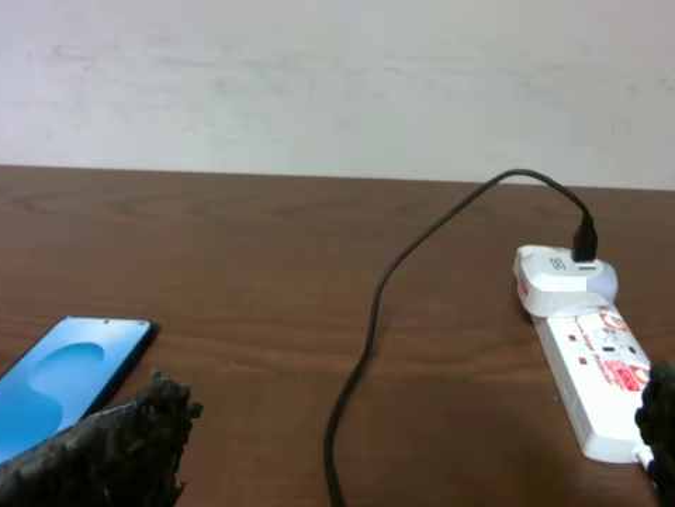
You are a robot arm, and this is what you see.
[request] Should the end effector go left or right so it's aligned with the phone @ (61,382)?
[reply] left
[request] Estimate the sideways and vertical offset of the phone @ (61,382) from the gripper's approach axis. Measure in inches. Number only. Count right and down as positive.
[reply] -8.7, 5.0
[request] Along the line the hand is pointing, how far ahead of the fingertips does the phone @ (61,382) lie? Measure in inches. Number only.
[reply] 6.2
